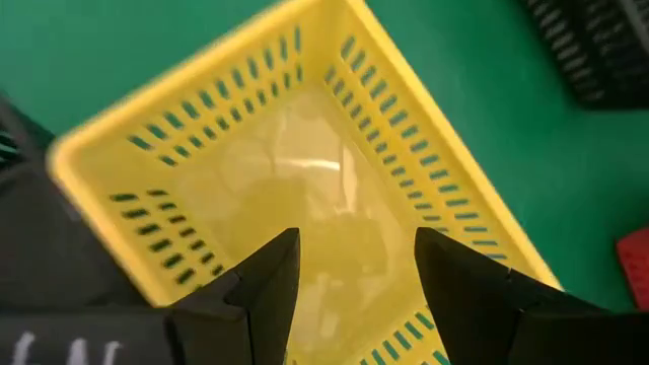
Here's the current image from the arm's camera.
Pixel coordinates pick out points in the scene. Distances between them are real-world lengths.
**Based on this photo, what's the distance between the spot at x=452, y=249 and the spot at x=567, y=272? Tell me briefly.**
Close to 147 mm.

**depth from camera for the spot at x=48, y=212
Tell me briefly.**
145 mm.

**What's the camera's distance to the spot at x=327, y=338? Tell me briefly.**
Its depth is about 161 mm.

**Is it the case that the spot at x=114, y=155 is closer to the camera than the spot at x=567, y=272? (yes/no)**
yes

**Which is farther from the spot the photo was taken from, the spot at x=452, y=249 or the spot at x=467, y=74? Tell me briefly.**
That's the spot at x=467, y=74.

